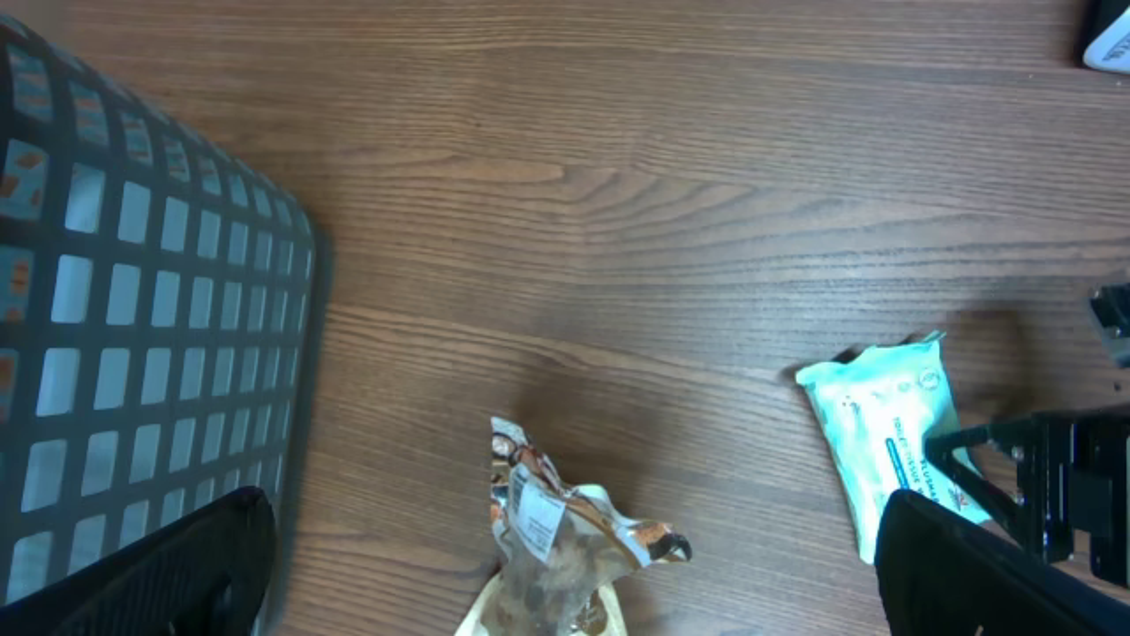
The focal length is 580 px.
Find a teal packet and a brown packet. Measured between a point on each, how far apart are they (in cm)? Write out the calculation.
Teal packet: at (880, 398), depth ~ 32.7 cm
Brown packet: at (571, 545), depth ~ 30.0 cm
Difference in the image plane ~ 19.2 cm
Depth difference = 32.7 - 30.0 = 2.7 cm
Total distance = sqrt(difference in the image plane**2 + depth difference**2) = sqrt(19.2**2 + 2.7**2) = 19.4 cm
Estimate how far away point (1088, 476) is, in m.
0.236
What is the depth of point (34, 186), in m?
0.205
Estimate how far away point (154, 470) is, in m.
0.269
